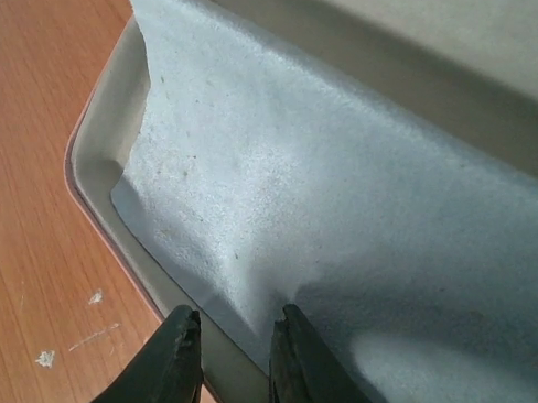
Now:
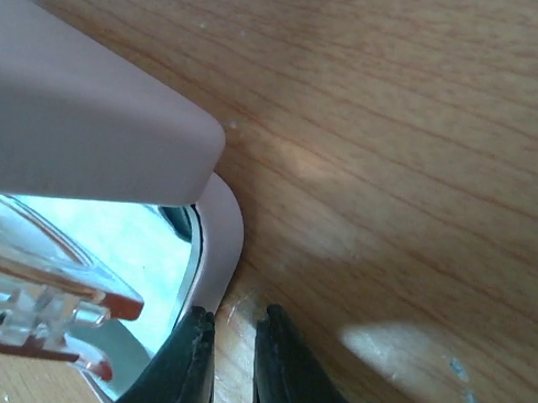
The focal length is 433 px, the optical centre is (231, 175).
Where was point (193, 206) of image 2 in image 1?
out of view
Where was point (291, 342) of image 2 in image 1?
on the gripper
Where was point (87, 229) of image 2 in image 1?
out of view
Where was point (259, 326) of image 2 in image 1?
on the gripper
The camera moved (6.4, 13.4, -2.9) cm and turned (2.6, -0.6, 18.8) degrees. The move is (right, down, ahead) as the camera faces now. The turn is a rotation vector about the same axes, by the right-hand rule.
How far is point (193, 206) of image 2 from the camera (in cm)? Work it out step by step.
Match in image 1: out of view, so can't triangulate
Estimated depth: about 8.9 cm
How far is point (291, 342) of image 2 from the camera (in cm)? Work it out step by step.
Match in image 1: it moves with the camera, so can't triangulate
Estimated depth: about 7.5 cm
